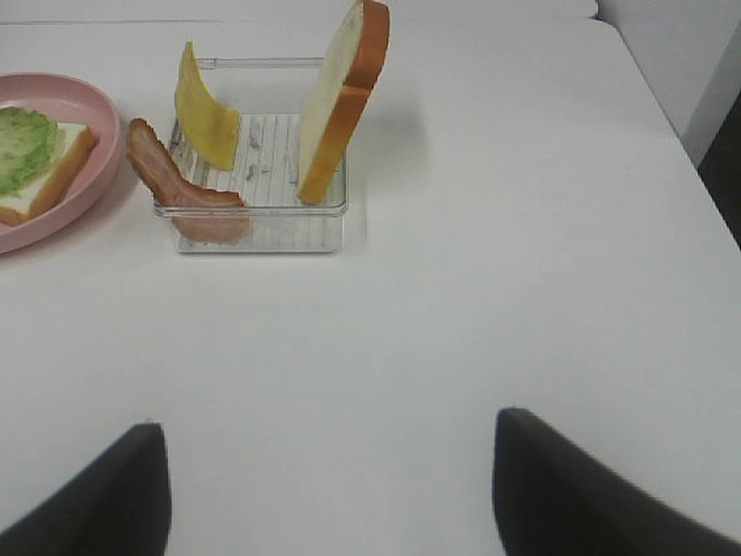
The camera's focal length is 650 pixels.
[INFO] left-right and up-down from the tool axis to the slice near [354, 58] (millimetres): 27 right, then 62 up
[INFO] the slice near [354, 58] along-axis offset from fingertips (millimetres): 325
